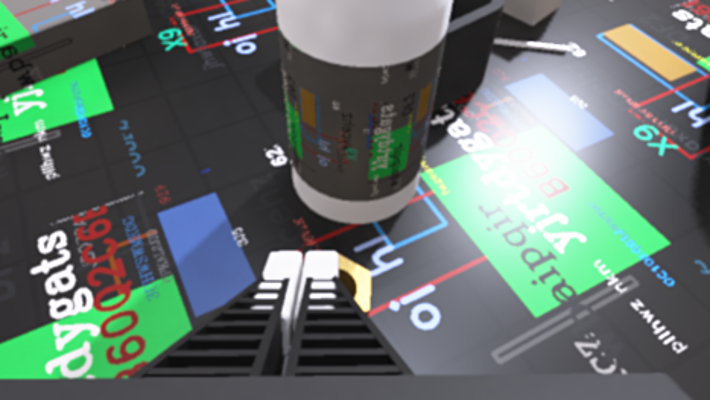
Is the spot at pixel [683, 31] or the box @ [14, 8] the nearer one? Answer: the box @ [14, 8]
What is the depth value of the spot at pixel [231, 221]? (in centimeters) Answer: ~22.0 centimeters
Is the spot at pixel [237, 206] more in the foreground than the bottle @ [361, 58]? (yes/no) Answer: no
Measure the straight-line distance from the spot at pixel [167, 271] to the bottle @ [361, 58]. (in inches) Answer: ~4.5 inches
